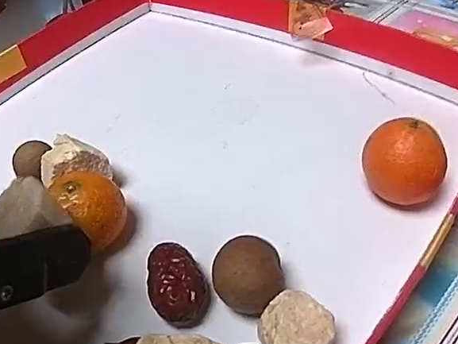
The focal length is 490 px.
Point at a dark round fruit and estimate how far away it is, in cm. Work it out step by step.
Position in the image: (248, 276)
Opposite edges: (222, 301), (272, 246)
Apparent span = √((272 − 222)² + (301 − 246)²) = 74 px
Physical span ≈ 2.3 cm
Depth = focal length × physical span ÷ apparent span = 490 × 2.3 ÷ 74 = 15.2 cm
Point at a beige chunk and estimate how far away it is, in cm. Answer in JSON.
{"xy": [297, 330], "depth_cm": 13.7}
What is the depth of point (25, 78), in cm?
29.4
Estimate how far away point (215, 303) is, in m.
0.163
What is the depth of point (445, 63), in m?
0.209
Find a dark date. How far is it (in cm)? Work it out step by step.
Position in the image: (178, 291)
Opposite edges: (147, 284), (207, 284)
Apparent span = 207 − 147 = 60 px
Physical span ≈ 2.0 cm
Depth = focal length × physical span ÷ apparent span = 490 × 2.0 ÷ 60 = 16.3 cm
